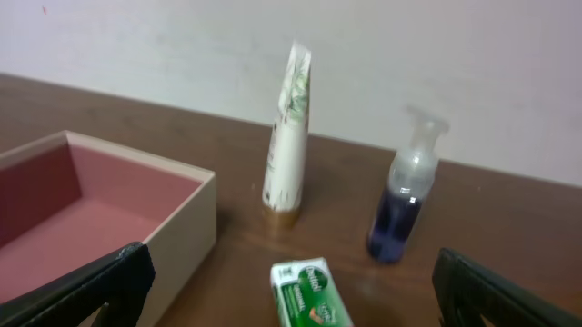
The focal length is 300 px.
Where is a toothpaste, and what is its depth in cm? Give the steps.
Location: (310, 304)
Opposite edges: (275, 300), (336, 291)
Apparent span = sqrt((336 - 275)^2 + (300 - 291)^2) = 62 px
Real span ≈ 5.5 cm
Distance = focal length * real span / apparent span = 300 * 5.5 / 62 = 26.6 cm
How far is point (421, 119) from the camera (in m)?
0.555
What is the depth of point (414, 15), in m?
0.483
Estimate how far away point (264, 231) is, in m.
0.356
